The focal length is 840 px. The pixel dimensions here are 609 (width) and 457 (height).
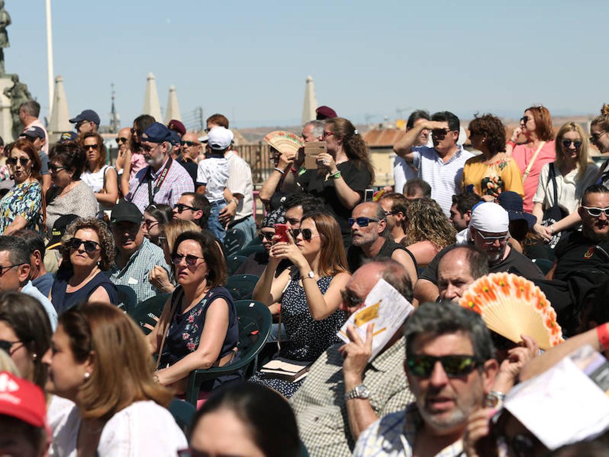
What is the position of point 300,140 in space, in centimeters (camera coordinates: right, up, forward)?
(-4, 85, 818)

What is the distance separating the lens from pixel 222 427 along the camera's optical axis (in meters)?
2.37

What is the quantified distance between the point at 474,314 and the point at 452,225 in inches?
167

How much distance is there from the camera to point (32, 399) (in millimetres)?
2539

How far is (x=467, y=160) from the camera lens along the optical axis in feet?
25.7

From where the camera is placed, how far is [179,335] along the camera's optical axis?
16.4 feet

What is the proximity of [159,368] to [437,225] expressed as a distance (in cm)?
255

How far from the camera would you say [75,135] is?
35.4 ft

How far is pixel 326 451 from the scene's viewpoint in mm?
3820

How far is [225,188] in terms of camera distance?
30.6 ft

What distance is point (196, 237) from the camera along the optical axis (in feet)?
17.0

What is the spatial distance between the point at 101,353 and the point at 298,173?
487 centimetres

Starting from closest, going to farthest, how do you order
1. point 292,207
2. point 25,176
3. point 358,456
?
point 358,456 → point 292,207 → point 25,176

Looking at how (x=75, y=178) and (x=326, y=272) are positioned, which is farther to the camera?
(x=75, y=178)

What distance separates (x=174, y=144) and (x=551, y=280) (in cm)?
560

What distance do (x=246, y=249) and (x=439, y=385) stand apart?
17.5 feet

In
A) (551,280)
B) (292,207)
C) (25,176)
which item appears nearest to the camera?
(551,280)

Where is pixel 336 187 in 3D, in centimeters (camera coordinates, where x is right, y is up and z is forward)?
(27, 36, 725)

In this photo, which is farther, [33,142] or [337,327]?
[33,142]

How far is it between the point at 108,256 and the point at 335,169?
7.06 feet

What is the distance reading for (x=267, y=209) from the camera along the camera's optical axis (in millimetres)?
8829

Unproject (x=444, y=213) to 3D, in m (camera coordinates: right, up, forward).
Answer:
(1.28, 0.14, 7.66)
